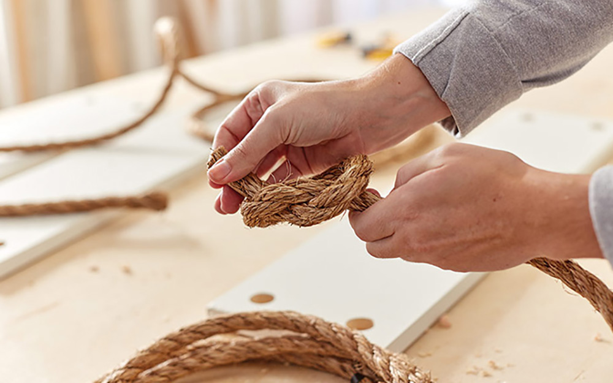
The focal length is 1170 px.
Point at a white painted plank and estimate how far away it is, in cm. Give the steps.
Pixel: (352, 287)
Edge pixels: (214, 300), (461, 295)
Size in pixels = sqrt((461 - 214)^2 + (300 - 295)^2) = 247 px
Physical size: about 20.0 cm
Distance = focal length * physical size / size in pixels = 1170 * 20.0 / 247 = 94.7 cm
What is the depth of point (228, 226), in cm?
111.8
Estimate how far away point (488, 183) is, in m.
0.739
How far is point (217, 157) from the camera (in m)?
0.850
